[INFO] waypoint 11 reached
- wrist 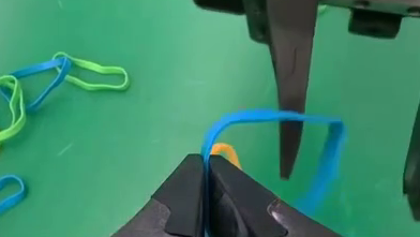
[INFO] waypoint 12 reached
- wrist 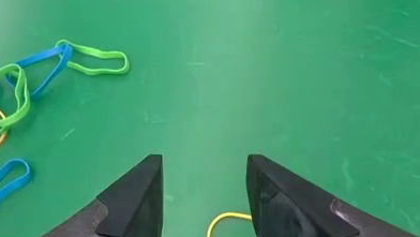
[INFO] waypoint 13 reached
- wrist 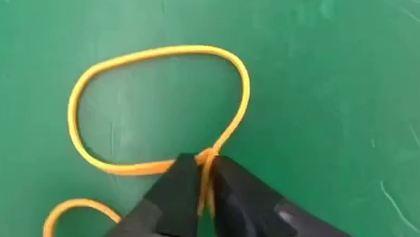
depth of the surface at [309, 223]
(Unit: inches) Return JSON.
{"value_in": 2.6}
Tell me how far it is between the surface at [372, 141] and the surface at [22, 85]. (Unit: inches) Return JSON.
{"value_in": 4.4}
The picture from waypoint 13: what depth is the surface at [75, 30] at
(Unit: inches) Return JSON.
{"value_in": 4.3}
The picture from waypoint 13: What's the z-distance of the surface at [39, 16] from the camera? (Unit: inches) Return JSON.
{"value_in": 4.3}
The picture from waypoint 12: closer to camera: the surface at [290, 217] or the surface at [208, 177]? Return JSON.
{"value": "surface at [290, 217]"}
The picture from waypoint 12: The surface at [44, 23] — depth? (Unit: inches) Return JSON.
{"value_in": 13.1}
